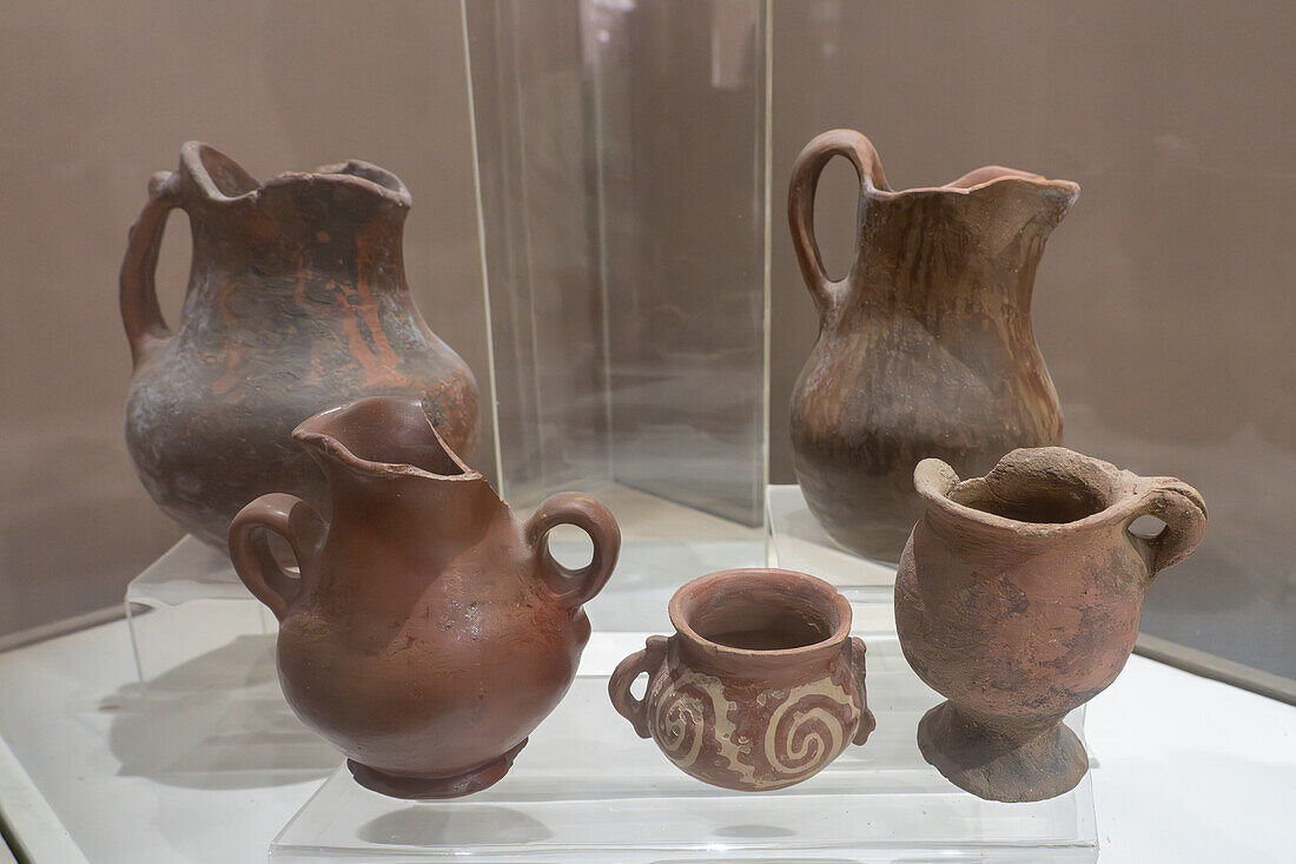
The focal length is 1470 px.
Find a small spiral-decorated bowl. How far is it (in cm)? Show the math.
Pixel: (751, 681)
Edges: (613, 705), (863, 658)
Size in the image = sqrt((863 - 613)**2 + (705 - 658)**2) = 254 px
Physical size ~ 12.1 cm
Depth = focal length * physical size / size in the image = 1470 * 12.1 / 254 = 70.0 cm
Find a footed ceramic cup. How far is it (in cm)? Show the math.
Pixel: (1027, 606)
Edges: (960, 787), (1085, 455)
Size in the image = sqrt((1085 - 960)**2 + (787 - 455)**2) = 355 px
Physical size ~ 16.4 cm
Depth = focal length * physical size / size in the image = 1470 * 16.4 / 355 = 67.9 cm
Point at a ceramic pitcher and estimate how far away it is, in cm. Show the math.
Pixel: (917, 340)
Edges: (866, 554), (956, 180)
Size in the image = sqrt((956 - 866)**2 + (554 - 180)**2) = 385 px
Physical size ~ 22.0 cm
Depth = focal length * physical size / size in the image = 1470 * 22.0 / 385 = 84.0 cm
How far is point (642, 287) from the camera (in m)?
1.105
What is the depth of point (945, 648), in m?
0.684
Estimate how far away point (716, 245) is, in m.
1.048
